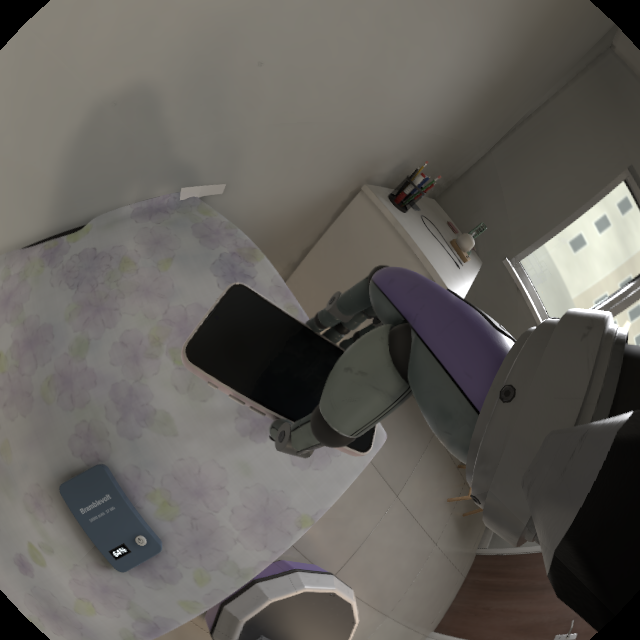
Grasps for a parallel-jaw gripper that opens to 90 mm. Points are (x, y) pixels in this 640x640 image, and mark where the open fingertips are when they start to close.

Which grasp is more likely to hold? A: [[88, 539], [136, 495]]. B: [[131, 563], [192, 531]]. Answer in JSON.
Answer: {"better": "A", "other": "finger_hits_object"}

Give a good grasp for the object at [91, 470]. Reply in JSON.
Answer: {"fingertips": [[82, 533], [141, 500]]}

